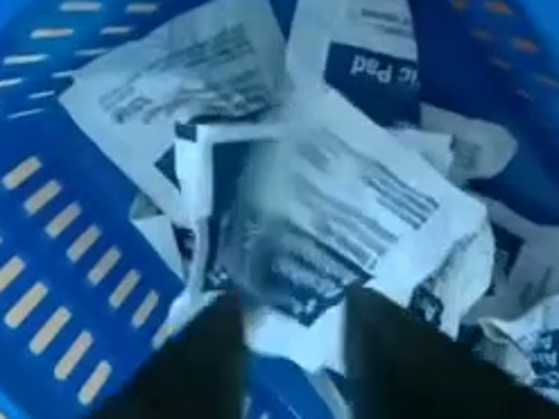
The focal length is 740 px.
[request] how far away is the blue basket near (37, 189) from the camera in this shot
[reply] 6.3 inches
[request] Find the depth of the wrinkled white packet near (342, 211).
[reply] 5.2 inches
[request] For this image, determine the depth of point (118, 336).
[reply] 6.3 inches
